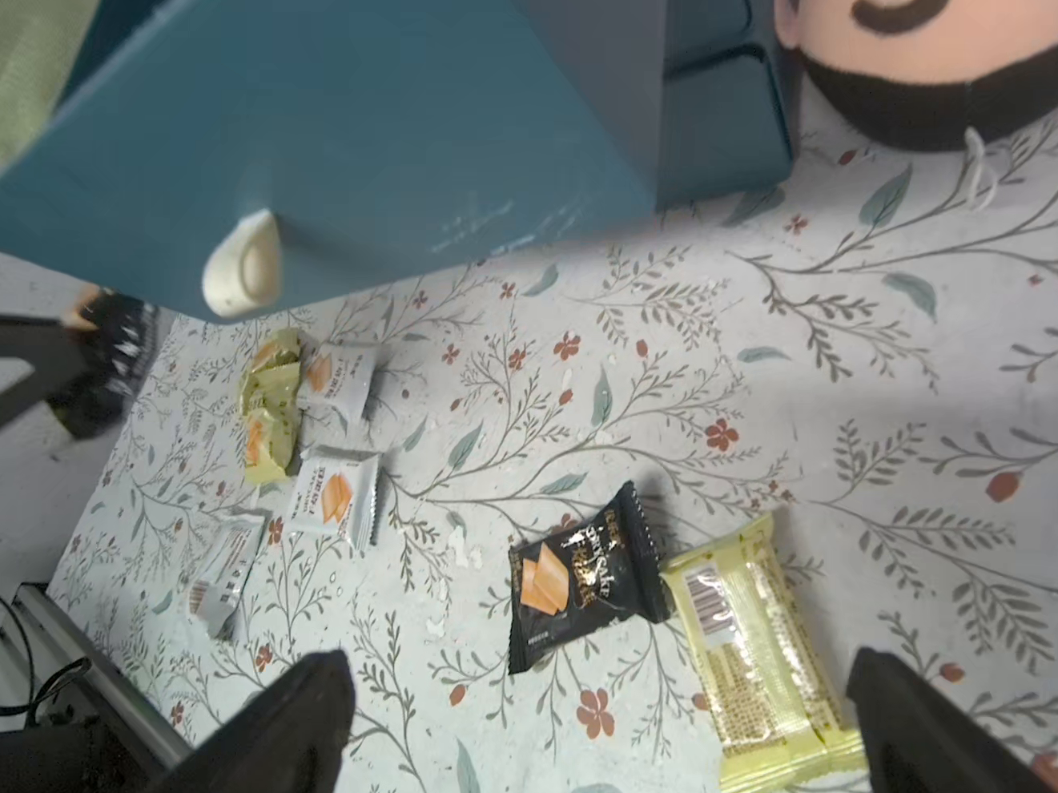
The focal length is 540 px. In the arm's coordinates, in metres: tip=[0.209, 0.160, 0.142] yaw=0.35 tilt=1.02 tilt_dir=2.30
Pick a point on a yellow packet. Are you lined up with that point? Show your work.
Yellow packet: at (774, 705)
Spot straight below the gripper: (780, 675)
Error right in the image ≈ -0.004 m
Error up in the image ≈ -0.009 m
Image right, in the arm's axes = (cos(yaw), sin(yaw)) = (cos(0.35), sin(0.35)) = (0.939, 0.343)
Image up, in the arm's axes = (-sin(yaw), cos(yaw)) = (-0.343, 0.939)
Move = error right × image right + error up × image up = -0.004 × (0.939, 0.343) + (-0.009) × (-0.343, 0.939) = (-0.001, -0.010) m
Goal = tip + move = (0.209, 0.160) + (-0.001, -0.010) = (0.208, 0.150) m
Length of the move = √((-0.001)² + (-0.010)²) = 0.010 m
Lined up (within 0.02 m)? 0.010 < 0.02, so yes
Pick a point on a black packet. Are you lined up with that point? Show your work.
Black packet: at (602, 552)
Spot straight below the gripper: (780, 675)
Error right in the image ≈ -0.068 m
Error up in the image ≈ 0.043 m
Image right, in the arm's axes = (cos(yaw), sin(yaw)) = (cos(0.35), sin(0.35)) = (0.939, 0.343)
Image up, in the arm's axes = (-sin(yaw), cos(yaw)) = (-0.343, 0.939)
Move = error right × image right + error up × image up = -0.068 × (0.939, 0.343) + 0.043 × (-0.343, 0.939) = (-0.079, 0.017) m
Goal = tip + move = (0.209, 0.160) + (-0.079, 0.017) = (0.130, 0.177) m
Length of the move = √((-0.079)² + 0.017²) = 0.081 m
Lined up (within 0.02 m)? 0.081 ≥ 0.02, so no
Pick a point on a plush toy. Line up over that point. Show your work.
Plush toy: at (960, 14)
Spot straight below the gripper: (780, 675)
Error right in the image ≈ 0.099 m
Error up in the image ≈ 0.183 m
Image right, in the arm's axes = (cos(yaw), sin(yaw)) = (cos(0.35), sin(0.35)) = (0.939, 0.343)
Image up, in the arm's axes = (-sin(yaw), cos(yaw)) = (-0.343, 0.939)
Move = error right × image right + error up × image up = 0.099 × (0.939, 0.343) + 0.183 × (-0.343, 0.939) = (0.030, 0.206) m
Goal = tip + move = (0.209, 0.160) + (0.030, 0.206) = (0.239, 0.366) m
Length of the move = √(0.030² + 0.206²) = 0.208 m
Lined up already (within 0.02 m)? 0.208 ≥ 0.02, so no
